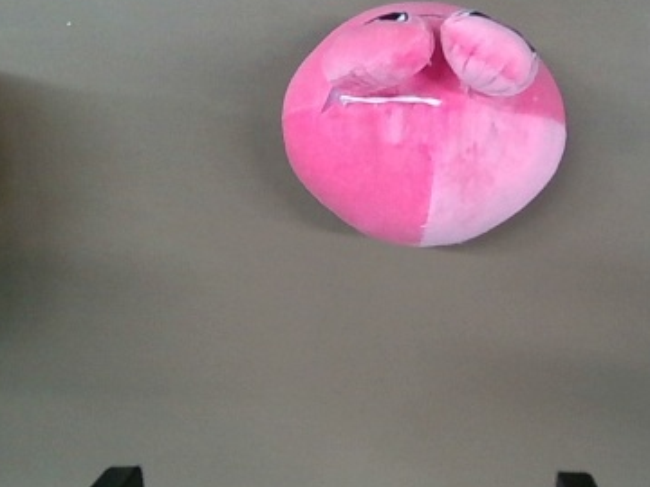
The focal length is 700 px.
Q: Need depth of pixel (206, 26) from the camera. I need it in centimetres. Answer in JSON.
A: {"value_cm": 53.8}
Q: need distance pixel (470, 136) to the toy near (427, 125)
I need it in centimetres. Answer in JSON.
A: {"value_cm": 2.7}
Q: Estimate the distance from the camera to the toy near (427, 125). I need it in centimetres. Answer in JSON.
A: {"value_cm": 40.0}
